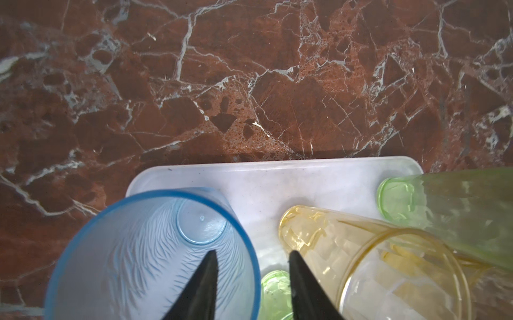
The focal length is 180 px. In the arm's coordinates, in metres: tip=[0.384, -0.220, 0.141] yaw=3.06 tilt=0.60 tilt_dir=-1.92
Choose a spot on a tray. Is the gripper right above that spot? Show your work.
Tray: at (277, 180)
Where the gripper would land: (237, 215)
Error right in the picture: about 0.051 m
Error up in the picture: about 0.039 m
Picture right, in the arm's axes = (cos(yaw), sin(yaw)) = (cos(3.06), sin(3.06)) = (-0.997, 0.082)
Picture up, in the arm's axes = (-sin(yaw), cos(yaw)) = (-0.082, -0.997)
Move = error right * picture right + error up * picture up = 0.051 * (-0.997, 0.082) + 0.039 * (-0.082, -0.997) = (-0.054, -0.035) m
New position = tip + move = (0.384, -0.220) + (-0.054, -0.035) = (0.330, -0.255) m
Distance to move = sqrt((-0.054)^2 + (-0.035)^2) = 0.064 m
Lined up (within 0.02 m)? 0.064 >= 0.02, so no
